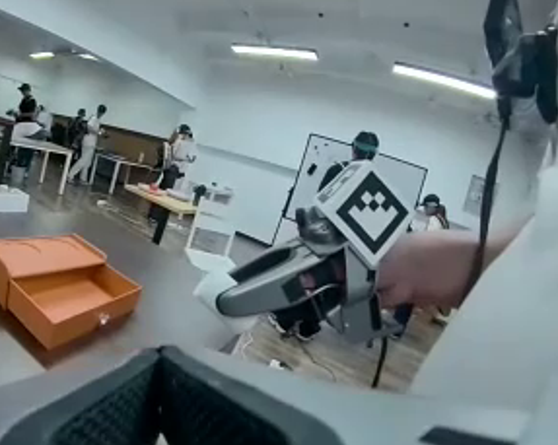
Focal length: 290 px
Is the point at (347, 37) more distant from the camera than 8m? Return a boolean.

false

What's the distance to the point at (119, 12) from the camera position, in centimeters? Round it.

around 319cm

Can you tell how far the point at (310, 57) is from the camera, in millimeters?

around 3741mm

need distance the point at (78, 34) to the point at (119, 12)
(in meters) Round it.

around 0.85m

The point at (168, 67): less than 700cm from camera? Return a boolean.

true

